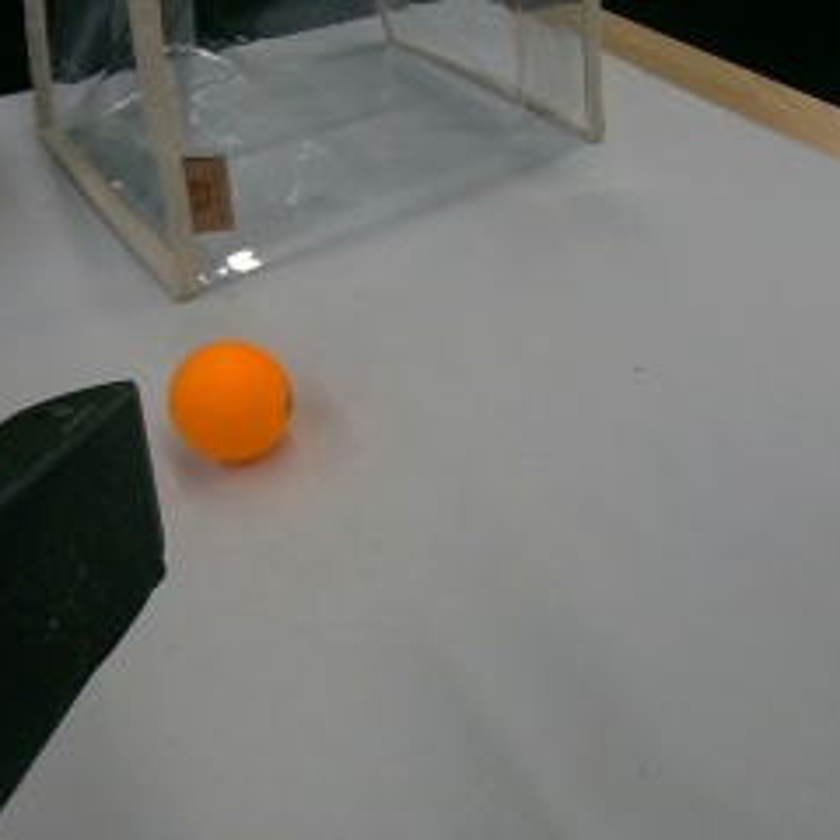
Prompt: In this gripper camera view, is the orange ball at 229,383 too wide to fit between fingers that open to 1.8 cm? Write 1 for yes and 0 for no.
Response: 1

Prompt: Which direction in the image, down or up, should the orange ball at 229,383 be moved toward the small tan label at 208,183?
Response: Up.

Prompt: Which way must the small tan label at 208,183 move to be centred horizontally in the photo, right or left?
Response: Right.

